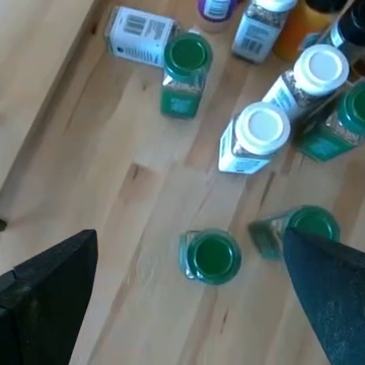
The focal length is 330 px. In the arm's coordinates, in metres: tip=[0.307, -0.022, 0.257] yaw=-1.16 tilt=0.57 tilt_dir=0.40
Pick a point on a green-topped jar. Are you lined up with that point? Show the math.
Green-topped jar: pixel (211, 254)
Where the gripper would land: (166, 254)
Offset right in the image ≈ 0.034 m
Offset up in the image ≈ -0.003 m
Image right, in the arm's axes = (cos(yaw), sin(yaw)) = (cos(-1.16), sin(-1.16)) = (0.399, -0.917)
Image up, in the arm's axes = (-sin(yaw), cos(yaw)) = (0.917, 0.399)
Move = offset right × image right + offset up × image up = 0.034 × (0.399, -0.917) + (-0.003) × (0.917, 0.399) = (0.011, -0.032) m
Goal = tip + move = (0.307, -0.022) + (0.011, -0.032) = (0.318, -0.054) m
Length of the move = √(0.011² + (-0.032)²) = 0.034 m
Lined up (within 0.02 m)? 0.034 ≥ 0.02, so no
